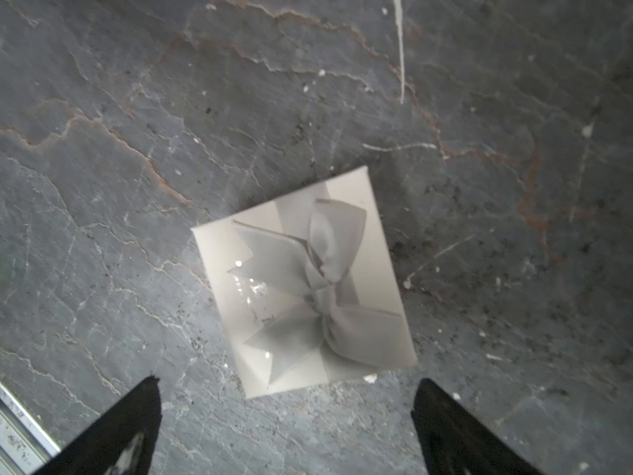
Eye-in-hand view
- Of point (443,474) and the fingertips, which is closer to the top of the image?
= the fingertips
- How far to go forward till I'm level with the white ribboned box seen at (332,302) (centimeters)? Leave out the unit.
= 1.6
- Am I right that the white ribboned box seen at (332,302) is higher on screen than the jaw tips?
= yes
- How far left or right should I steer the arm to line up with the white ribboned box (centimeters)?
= 1.5 right
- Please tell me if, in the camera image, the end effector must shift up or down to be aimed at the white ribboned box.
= up
